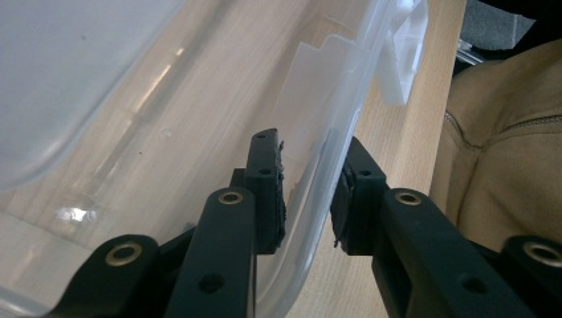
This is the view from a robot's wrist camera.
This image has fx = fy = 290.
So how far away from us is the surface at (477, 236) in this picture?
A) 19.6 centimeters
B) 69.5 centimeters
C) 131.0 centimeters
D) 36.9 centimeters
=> A) 19.6 centimeters
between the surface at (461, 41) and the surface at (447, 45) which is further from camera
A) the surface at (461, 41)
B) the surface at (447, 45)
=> A) the surface at (461, 41)
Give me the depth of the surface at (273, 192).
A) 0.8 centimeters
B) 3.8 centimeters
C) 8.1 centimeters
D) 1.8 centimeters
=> C) 8.1 centimeters
